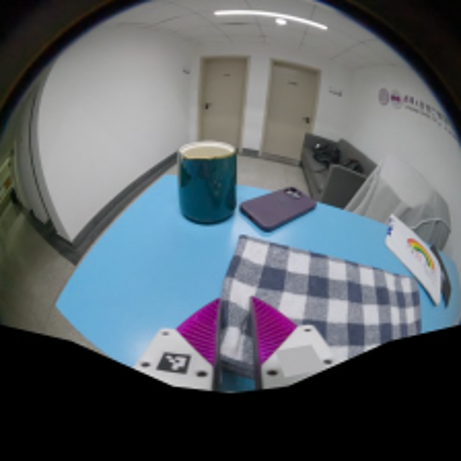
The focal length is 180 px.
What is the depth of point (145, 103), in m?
1.719
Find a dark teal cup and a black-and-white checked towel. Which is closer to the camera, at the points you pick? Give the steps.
Dark teal cup: at (206, 169), depth ~ 24.4 cm
Black-and-white checked towel: at (357, 309), depth ~ 17.5 cm
Comparison: 17.5 < 24.4
Closer to the camera: black-and-white checked towel
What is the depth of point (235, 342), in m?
0.149
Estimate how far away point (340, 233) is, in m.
0.314
